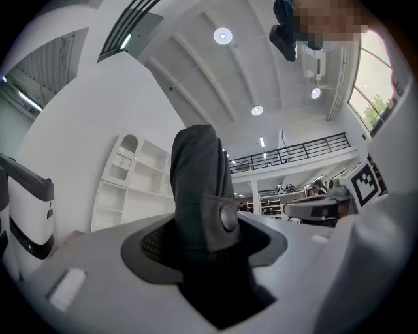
Between point x=283, y=108 and point x=288, y=162, the one that comes first in depth is point x=288, y=162.
Of point x=267, y=132 and point x=282, y=98, the camera is closer to point x=282, y=98.
The picture puts point x=193, y=82 at a depth of 13 feet.
From the lens, point x=254, y=197 is about 13 feet away.
In this image, the depth of point x=182, y=93 is roughly 14 feet.
From point x=254, y=197 to point x=283, y=108 it is 17 feet.
